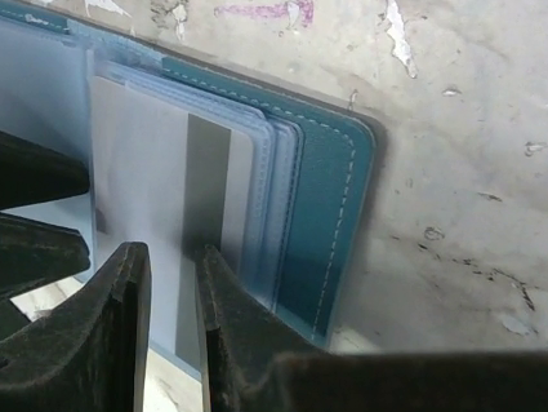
(1) Say which is nearer to the lens: the point at (243, 204) or the point at (35, 187).
Solution: the point at (243, 204)
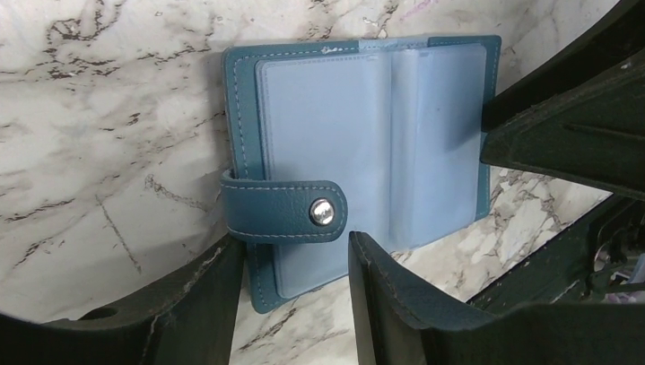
(2) Say which is nearer to the lens: the point at (216, 79) or the point at (122, 302).
Solution: the point at (122, 302)
